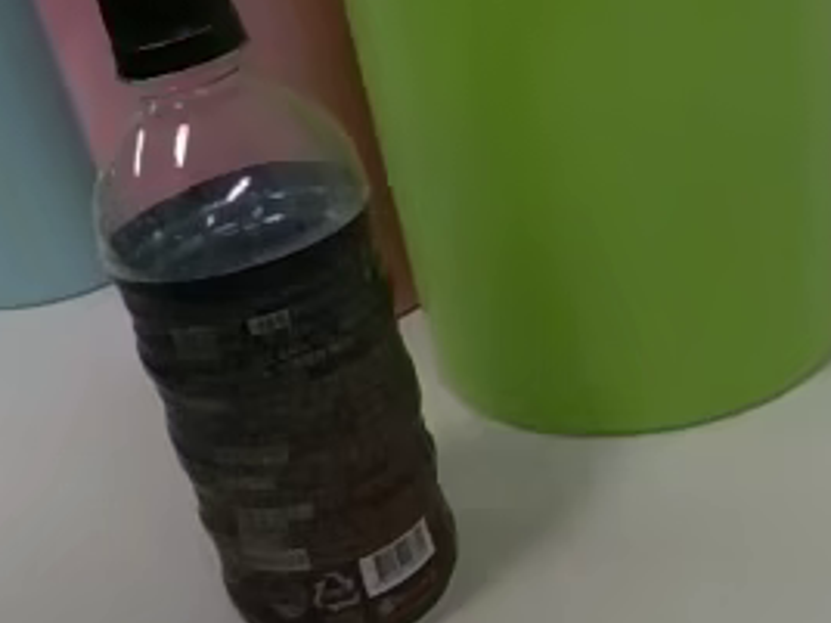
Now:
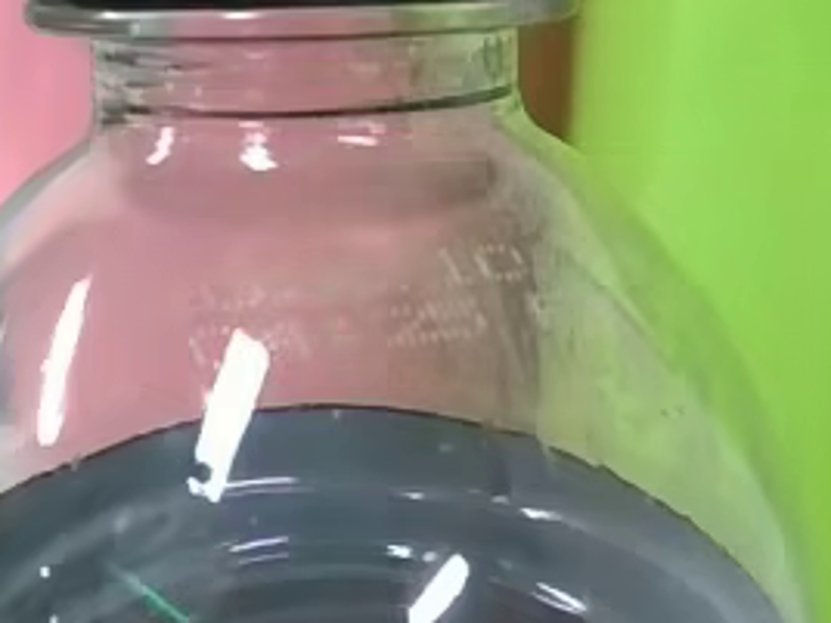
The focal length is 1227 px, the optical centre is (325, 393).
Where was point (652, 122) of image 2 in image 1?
out of view
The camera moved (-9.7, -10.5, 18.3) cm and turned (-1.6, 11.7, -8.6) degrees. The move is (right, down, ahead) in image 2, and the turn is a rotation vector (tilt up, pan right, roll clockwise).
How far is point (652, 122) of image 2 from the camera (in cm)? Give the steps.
Same point in image 1: out of view, so can't triangulate
Depth ≈ 17.8 cm
